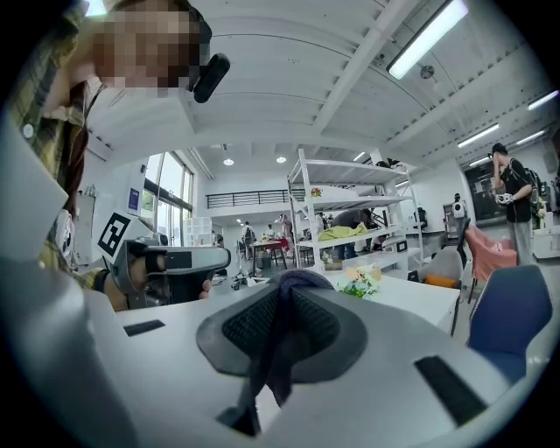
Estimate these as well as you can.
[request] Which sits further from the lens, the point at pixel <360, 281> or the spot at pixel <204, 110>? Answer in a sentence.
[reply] The farther one is the spot at pixel <204, 110>.
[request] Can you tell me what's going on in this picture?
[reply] A fisheye view across a white table in a bright, high-ceilinged room shows a person in a plaid shirt close by on the left with a handheld device, with shelves, chairs and other people further back.
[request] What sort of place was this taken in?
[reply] An indoor workshop or lab-like space
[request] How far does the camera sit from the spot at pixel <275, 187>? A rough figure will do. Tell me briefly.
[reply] Roughly 747 cm from the viewpoint.
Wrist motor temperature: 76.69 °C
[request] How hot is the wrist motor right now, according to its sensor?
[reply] 76.69 °C
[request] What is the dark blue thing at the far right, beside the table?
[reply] A chair
